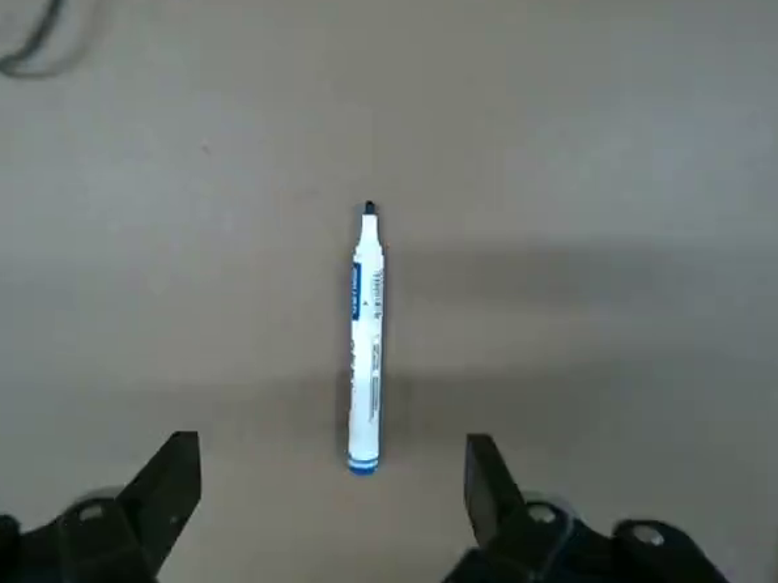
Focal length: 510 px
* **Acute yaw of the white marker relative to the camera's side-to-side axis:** 88°
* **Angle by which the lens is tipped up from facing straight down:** 7°
